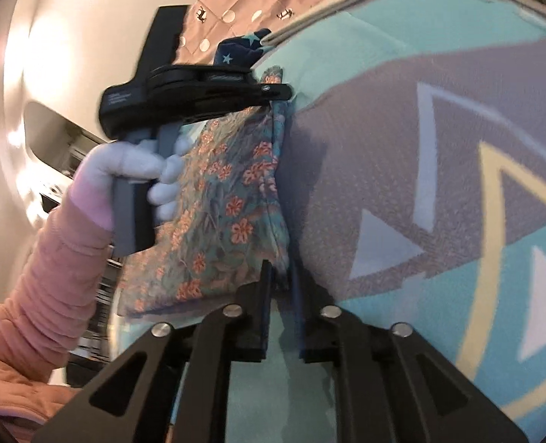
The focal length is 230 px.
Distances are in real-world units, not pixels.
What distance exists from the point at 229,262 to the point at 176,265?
8.6cm

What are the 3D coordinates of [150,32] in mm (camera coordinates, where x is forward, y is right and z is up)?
(102, -86, 127)

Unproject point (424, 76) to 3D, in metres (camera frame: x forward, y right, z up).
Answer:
(0.115, 0.108, 0.102)

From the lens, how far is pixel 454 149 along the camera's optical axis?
8.6 centimetres

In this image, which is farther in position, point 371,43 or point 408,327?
point 371,43

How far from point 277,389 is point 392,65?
23.9cm

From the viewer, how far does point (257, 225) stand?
146 mm

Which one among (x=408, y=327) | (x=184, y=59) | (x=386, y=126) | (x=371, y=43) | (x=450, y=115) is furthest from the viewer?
(x=184, y=59)

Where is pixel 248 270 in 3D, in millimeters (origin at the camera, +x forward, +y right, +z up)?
(141, -15, -31)

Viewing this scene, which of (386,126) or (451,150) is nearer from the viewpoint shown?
(451,150)

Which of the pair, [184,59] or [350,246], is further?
[184,59]

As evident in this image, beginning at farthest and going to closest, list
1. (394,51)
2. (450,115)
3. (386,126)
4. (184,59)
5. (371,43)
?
(184,59) → (371,43) → (394,51) → (386,126) → (450,115)

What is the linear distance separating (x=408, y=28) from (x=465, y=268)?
0.250 meters

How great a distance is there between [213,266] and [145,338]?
0.100 m

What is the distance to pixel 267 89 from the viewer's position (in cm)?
16.8

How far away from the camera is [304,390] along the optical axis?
92mm

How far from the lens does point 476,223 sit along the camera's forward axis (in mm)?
69

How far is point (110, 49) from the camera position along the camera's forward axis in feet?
3.191

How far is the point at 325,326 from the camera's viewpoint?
78 mm

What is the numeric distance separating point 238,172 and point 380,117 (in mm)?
114

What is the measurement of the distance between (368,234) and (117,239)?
164 millimetres

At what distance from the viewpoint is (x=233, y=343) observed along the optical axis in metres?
0.073

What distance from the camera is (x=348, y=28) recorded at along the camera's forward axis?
21.3 cm
